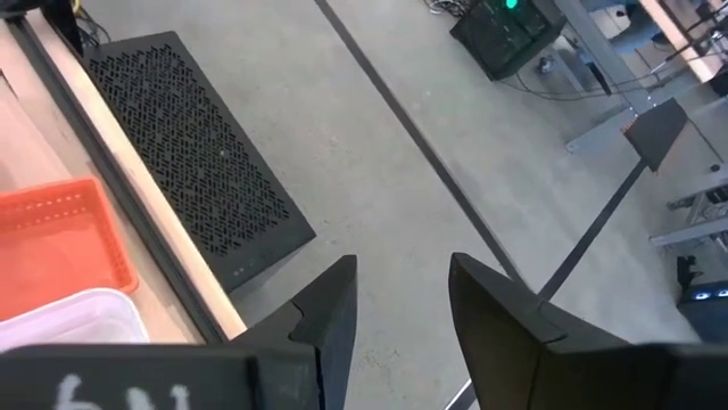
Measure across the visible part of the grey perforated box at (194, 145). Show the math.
Actual size ≈ 58.7 cm
Edge pixels: (127, 40), (271, 264)
Size in the image = sqrt((271 - 127)^2 + (264 - 40)^2) = 266 px
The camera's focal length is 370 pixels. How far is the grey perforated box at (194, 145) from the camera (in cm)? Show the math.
Depth = focal length * actual size / size in the image = 370 * 58.7 / 266 = 81.7 cm
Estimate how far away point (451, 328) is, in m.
1.59
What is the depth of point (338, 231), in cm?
152.3
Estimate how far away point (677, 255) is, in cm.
268.1
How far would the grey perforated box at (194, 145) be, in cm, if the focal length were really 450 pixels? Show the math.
Depth = focal length * actual size / size in the image = 450 * 58.7 / 266 = 99.3 cm
